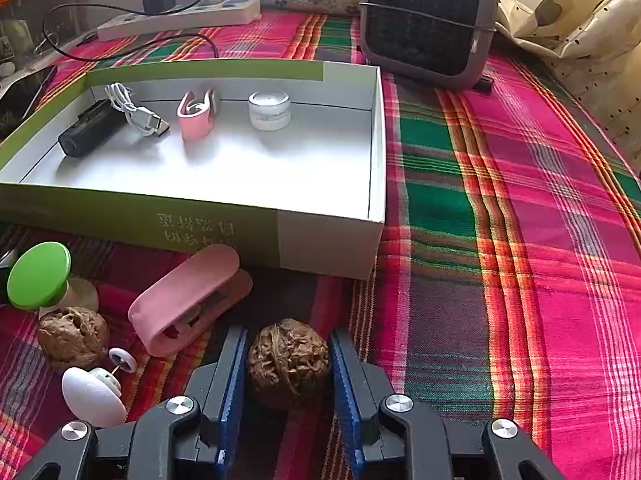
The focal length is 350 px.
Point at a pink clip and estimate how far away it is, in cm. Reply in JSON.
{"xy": [199, 290], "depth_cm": 12.0}
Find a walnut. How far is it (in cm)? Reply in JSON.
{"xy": [288, 357], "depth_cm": 10.4}
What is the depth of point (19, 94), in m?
0.306
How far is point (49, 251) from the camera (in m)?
0.124
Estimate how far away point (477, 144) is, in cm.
21.1
